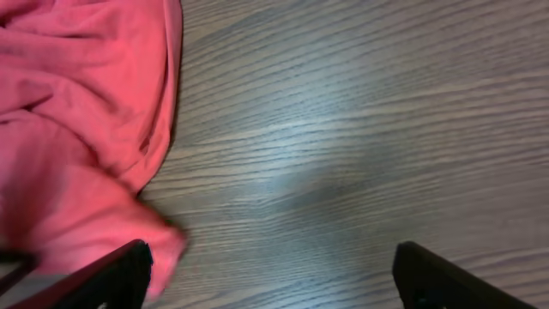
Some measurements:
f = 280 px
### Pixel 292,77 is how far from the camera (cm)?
28.5 centimeters

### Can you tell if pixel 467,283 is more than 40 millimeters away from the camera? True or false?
true

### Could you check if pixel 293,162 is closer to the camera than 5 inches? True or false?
false

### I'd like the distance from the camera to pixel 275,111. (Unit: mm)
288 millimeters

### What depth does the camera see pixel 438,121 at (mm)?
265 millimeters

